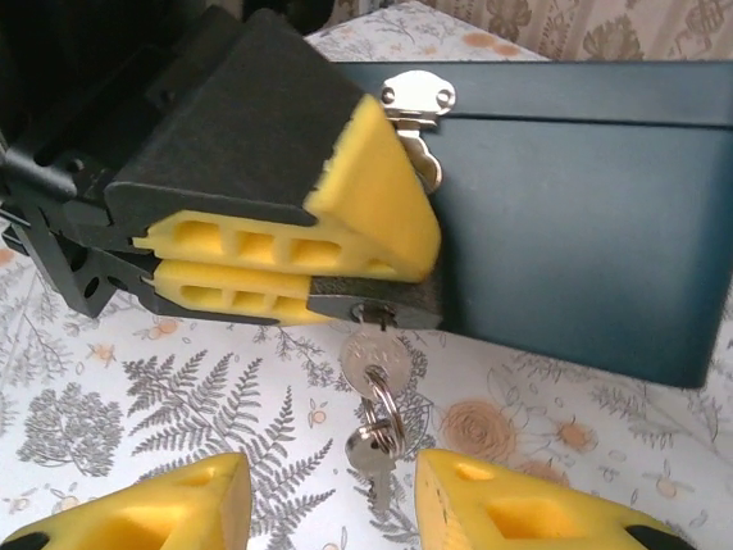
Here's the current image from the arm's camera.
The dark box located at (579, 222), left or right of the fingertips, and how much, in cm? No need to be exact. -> That's 6 cm to the right.
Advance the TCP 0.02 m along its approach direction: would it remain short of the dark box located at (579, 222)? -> yes
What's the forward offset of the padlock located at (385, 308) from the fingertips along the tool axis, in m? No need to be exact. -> About 0.03 m along the axis.
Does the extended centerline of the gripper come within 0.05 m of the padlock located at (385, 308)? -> yes
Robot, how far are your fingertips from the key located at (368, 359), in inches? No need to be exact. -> 1 in.
